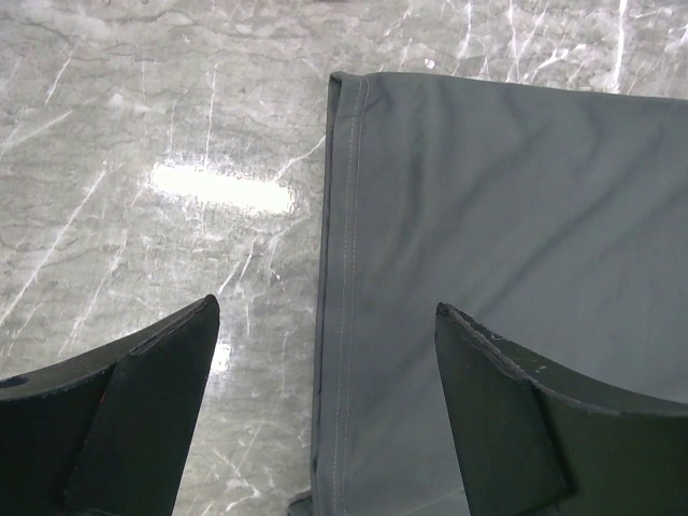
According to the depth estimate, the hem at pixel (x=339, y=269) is 28.5 centimetres from the camera.
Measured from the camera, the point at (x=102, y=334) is 26.3 centimetres away.
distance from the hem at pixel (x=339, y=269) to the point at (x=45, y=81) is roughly 21.3 centimetres
